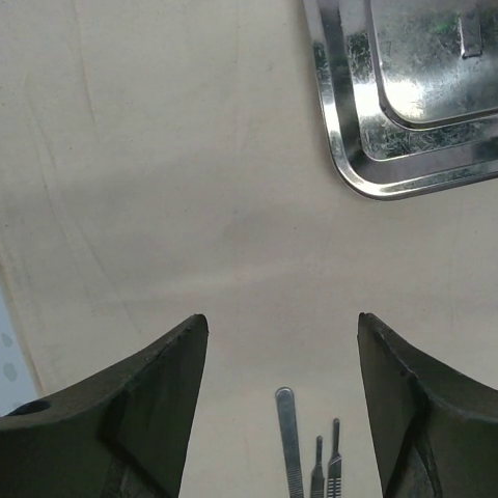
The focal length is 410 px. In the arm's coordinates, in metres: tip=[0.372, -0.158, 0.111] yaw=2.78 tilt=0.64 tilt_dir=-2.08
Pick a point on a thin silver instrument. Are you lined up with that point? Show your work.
Thin silver instrument: at (283, 394)
Where the gripper would land if lowered vertically: (271, 260)
Error right in the image ≈ 0.007 m
Error up in the image ≈ -0.090 m
Image right, in the arm's axes = (cos(yaw), sin(yaw)) = (cos(2.78), sin(2.78)) = (-0.935, 0.354)
Image up, in the arm's axes = (-sin(yaw), cos(yaw)) = (-0.354, -0.935)
Move = error right · image right + error up · image up = 0.007 · (-0.935, 0.354) + (-0.090) · (-0.354, -0.935) = (0.025, 0.087) m
New position = tip + move = (0.372, -0.158) + (0.025, 0.087) = (0.397, -0.071) m
Length of the move = √(0.025² + 0.087²) = 0.091 m
Lined up (within 0.02 m)? 0.091 ≥ 0.02, so no
